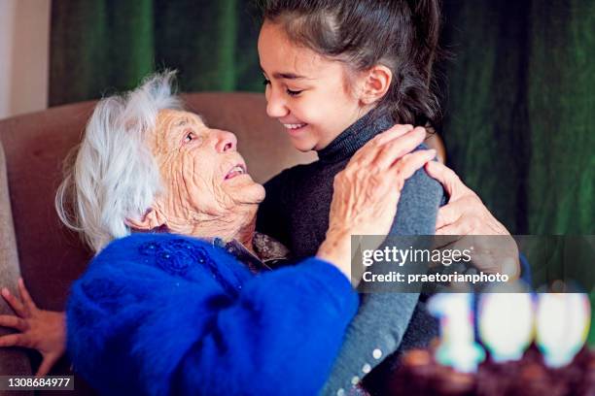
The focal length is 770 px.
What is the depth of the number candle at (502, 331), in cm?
118.0
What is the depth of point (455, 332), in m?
1.180
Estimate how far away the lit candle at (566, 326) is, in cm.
117.3
